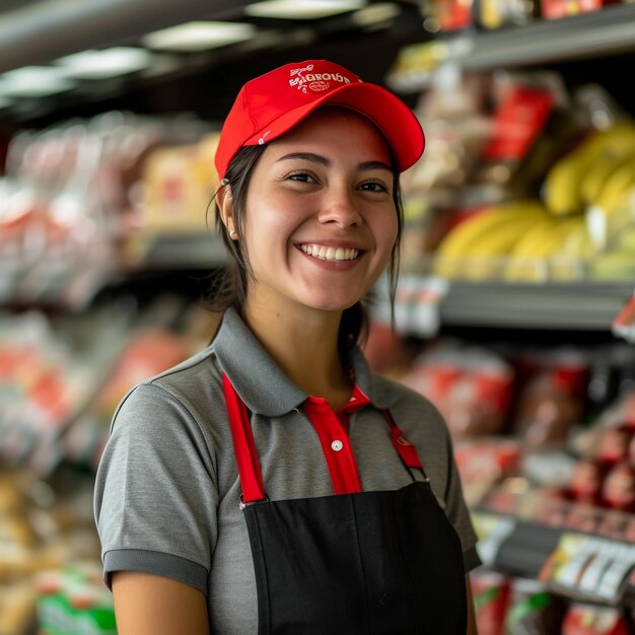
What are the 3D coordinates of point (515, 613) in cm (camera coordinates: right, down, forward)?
(38, 57, 195)

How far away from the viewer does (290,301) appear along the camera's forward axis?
4.38ft

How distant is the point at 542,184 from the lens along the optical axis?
2396 millimetres

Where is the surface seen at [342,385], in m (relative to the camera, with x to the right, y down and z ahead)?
(0.04, 0.10, 1.43)

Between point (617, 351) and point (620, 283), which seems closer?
point (620, 283)

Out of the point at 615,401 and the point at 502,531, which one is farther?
the point at 615,401

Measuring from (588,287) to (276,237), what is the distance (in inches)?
32.6

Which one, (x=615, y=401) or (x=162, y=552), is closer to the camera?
(x=162, y=552)

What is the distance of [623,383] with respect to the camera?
2414 mm

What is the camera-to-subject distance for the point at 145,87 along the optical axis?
3.66 metres

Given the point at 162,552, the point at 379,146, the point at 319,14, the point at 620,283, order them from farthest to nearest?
the point at 319,14 → the point at 620,283 → the point at 379,146 → the point at 162,552

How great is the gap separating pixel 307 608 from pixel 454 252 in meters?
1.22

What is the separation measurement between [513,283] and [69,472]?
1.99 metres

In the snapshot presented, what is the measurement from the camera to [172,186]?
2986 millimetres

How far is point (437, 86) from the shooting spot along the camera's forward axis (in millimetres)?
2551

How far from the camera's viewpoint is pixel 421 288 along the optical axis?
2.18m

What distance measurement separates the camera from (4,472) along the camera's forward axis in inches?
136

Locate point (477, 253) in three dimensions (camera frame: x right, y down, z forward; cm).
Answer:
(35, -14, 221)

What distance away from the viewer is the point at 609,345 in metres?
2.54

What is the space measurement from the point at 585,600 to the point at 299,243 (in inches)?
36.8

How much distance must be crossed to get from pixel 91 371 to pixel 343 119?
2.27 metres

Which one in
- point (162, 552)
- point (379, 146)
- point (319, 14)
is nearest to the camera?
point (162, 552)

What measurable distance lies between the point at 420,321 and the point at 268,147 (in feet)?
3.03
